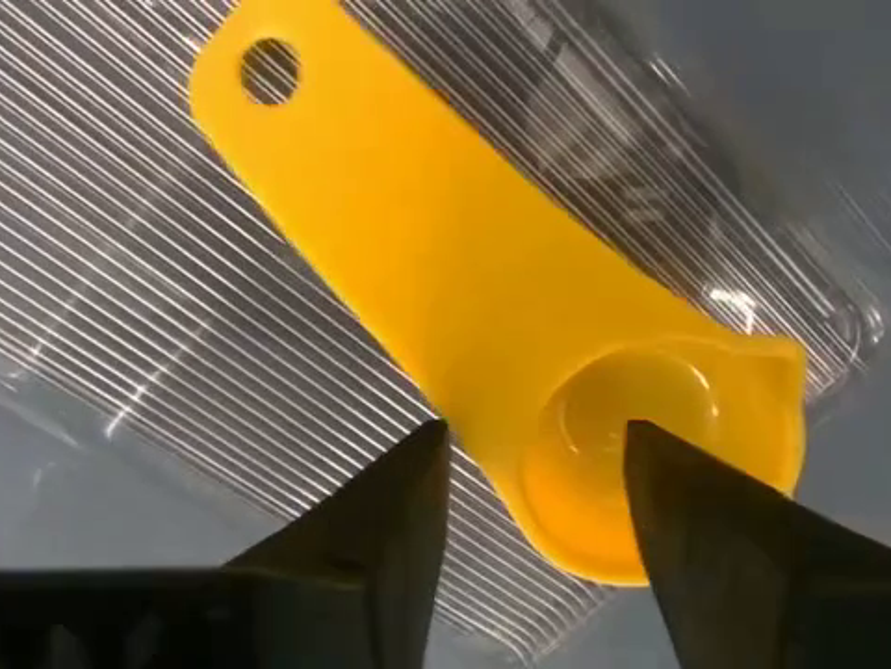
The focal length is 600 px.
Straight-line range from the fingertips to the yellow measuring cup seen at (546,344): 20 millimetres.
